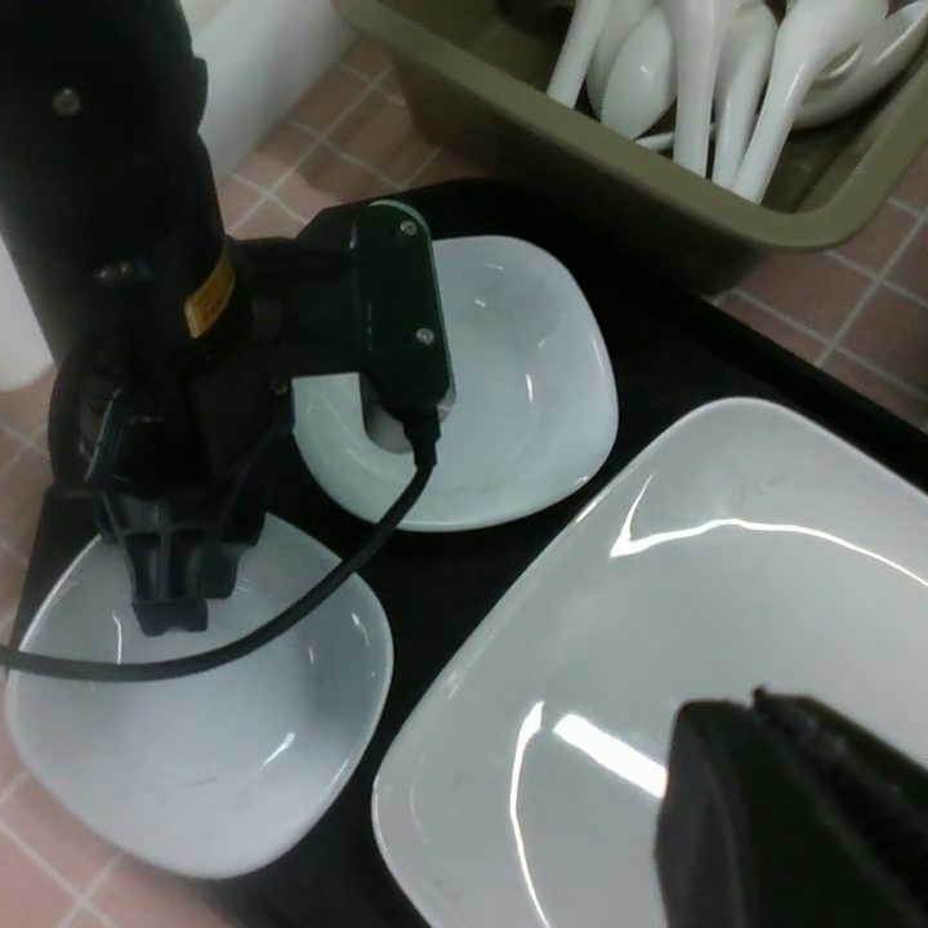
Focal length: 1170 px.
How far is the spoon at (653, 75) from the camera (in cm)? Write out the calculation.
Actual span ≈ 2.8 cm
Endpoints: (615, 62), (675, 84)
Apparent span = √((675 − 615)² + (84 − 62)²) = 64 px
Distance from the camera = focal length × actual span ÷ apparent span = 1170 × 2.8 ÷ 64 = 51.2 cm
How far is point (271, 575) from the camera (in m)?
0.457
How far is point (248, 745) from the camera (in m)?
0.436
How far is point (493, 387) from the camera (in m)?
0.480
